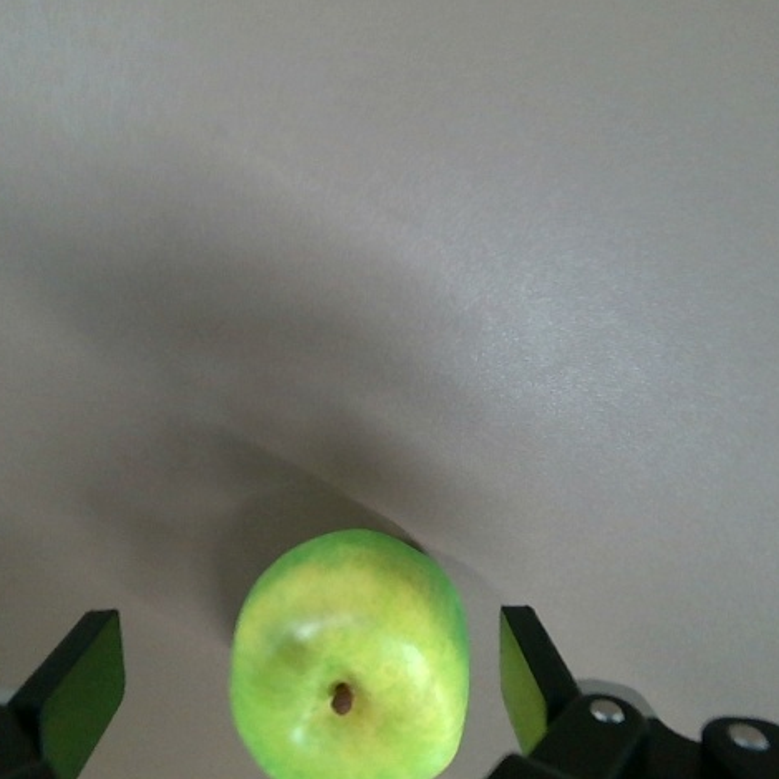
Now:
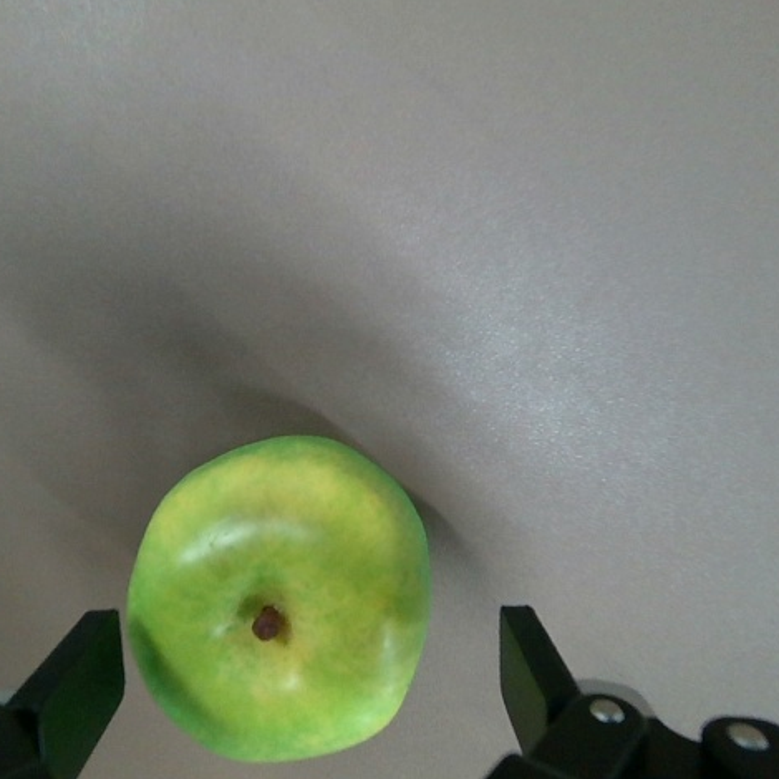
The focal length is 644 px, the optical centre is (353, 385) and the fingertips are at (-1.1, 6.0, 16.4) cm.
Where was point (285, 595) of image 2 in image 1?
[352, 677]
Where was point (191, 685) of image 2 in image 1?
[292, 758]
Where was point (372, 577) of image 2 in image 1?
[417, 653]
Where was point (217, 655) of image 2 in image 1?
[308, 732]
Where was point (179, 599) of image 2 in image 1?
[271, 693]
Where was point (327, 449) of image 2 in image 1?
[363, 548]
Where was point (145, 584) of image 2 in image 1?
[241, 685]
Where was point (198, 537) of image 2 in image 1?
[276, 642]
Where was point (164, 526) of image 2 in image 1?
[248, 636]
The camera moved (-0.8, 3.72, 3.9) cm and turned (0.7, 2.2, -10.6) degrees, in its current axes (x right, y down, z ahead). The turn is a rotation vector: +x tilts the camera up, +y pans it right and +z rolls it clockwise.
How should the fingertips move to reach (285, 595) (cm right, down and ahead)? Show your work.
Match in image 1: (352, 677)
Lens distortion: small
With the camera's turn undone = (352, 677) rotated by (-0.7, -2.2, 10.6) degrees = (272, 680)
Disparity in y = 680 - 595 = 85 px
Pixels from centre = 680 - 385 = 295 px
Depth = (focal length * move down - pixels from centre * move ahead) / disparity = (644 * 3.72 - 295 * 3.9) / 85 = (2395.68 - 1150.5) / 85 = 1245.18 / 85 = 14.6 cm
Right of the camera = (x - centre x) * depth / focal length = (285 - 353) * 14.6 / 644 = -1.5 cm
Down from the camera = (y - centre y) * depth / focal length = (595 - 385) * 14.6 / 644 = 4.8 cm
Offset = (right, down, depth) - fingertips = (-1.5, 4.8, 14.6) - (-1.1, 6.0, 16.4) = (-0.4, -1.2, -1.8) cm
Between the fingers? maybe
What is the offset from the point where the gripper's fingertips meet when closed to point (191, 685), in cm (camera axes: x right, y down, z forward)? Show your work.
Match in image 1: (292, 758)
Lens distortion: small
With the camera's turn undone = (292, 758) rotated by (-0.7, -2.2, 10.6) degrees = (197, 751)
Disparity in y = 751 - 685 = 66 px
Pixels from centre = 751 - 385 = 366 px
Depth = (focal length * move down - pixels from centre * move ahead) / disparity = (644 * 3.72 - 366 * 3.9) / 66 = (2395.68 - 1427.4) / 66 = 968.28 / 66 = 14.7 cm
Right of the camera = (x - centre x) * depth / focal length = (191 - 353) * 14.7 / 644 = -3.7 cm
Down from the camera = (y - centre y) * depth / focal length = (685 - 385) * 14.7 / 644 = 6.8 cm
Offset = (right, down, depth) - fingertips = (-3.7, 6.8, 14.7) - (-1.1, 6.0, 16.4) = (-2.6, 0.8, -1.7) cm
Between the fingers? maybe
